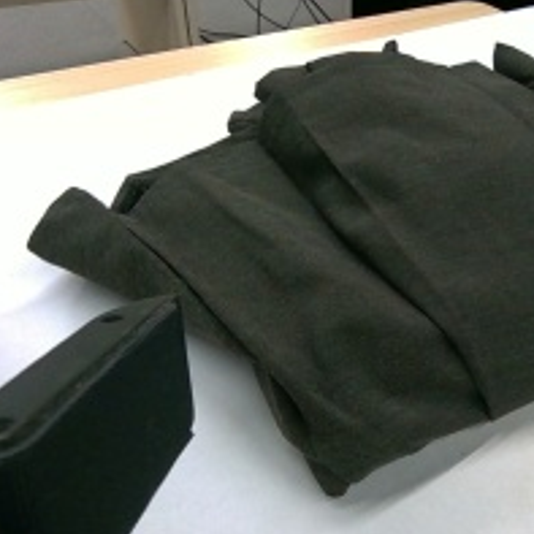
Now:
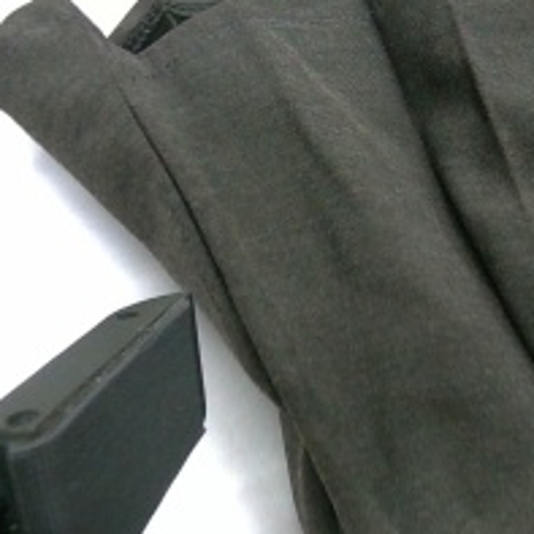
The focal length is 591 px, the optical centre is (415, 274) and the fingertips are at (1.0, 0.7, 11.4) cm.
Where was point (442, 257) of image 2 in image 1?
[332, 257]
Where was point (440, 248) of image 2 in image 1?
[330, 253]
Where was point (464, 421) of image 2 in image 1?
[363, 335]
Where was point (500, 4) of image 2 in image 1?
[332, 113]
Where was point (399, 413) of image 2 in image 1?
[322, 341]
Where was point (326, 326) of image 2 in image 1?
[272, 317]
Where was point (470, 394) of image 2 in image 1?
[361, 318]
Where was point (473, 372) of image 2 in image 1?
[361, 306]
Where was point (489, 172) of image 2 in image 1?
[352, 205]
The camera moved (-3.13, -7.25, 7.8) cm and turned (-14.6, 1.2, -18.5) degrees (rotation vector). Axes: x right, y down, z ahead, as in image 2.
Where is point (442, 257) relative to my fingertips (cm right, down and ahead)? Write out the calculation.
Same point in image 1: (332, 257)
Lens distortion: small
Without the rotation = (332, 257) rotated by (14.6, -1.2, 18.5) degrees = (351, 75)
Disparity in y = 75 - 257 = -182 px
Pixels from centre = 75 - 274 = -199 px
Depth = (focal length · move down - pixels from centre · move ahead) / disparity = (591 · (-7.25) - (-199) · 7.8) / (-182) = (-4284.75 - (-1552.2)) / (-182) = -2732.55 / (-182) = 15.0 cm
Right of the camera = (x - centre x) · depth / focal length = (442 - 415) · 15.0 / 591 = 0.7 cm
Down from the camera = (y - centre y) · depth / focal length = (257 - 274) · 15.0 / 591 = -0.4 cm
Offset = (right, down, depth) - fingertips = (0.7, -0.4, 15.0) - (1.0, 0.7, 11.4) = (-0.3, -1.1, 3.6) cm
Would the fingertips close on that exact spot? no
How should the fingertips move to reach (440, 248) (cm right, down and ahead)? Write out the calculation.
Same point in image 1: (330, 253)
Lens distortion: small
Without the rotation = (330, 253) rotated by (14.6, -1.2, 18.5) degrees = (350, 70)
Disparity in y = 70 - 248 = -178 px
Pixels from centre = 70 - 274 = -204 px
Depth = (focal length · move down - pixels from centre · move ahead) / disparity = (591 · (-7.25) - (-204) · 7.8) / (-178) = (-4284.75 - (-1591.2)) / (-178) = -2693.55 / (-178) = 15.1 cm
Right of the camera = (x - centre x) · depth / focal length = (440 - 415) · 15.1 / 591 = 0.6 cm
Down from the camera = (y - centre y) · depth / focal length = (248 - 274) · 15.1 / 591 = -0.7 cm
Offset = (right, down, depth) - fingertips = (0.6, -0.7, 15.1) - (1.0, 0.7, 11.4) = (-0.4, -1.4, 3.7) cm
Would the fingertips close on that exact spot? no
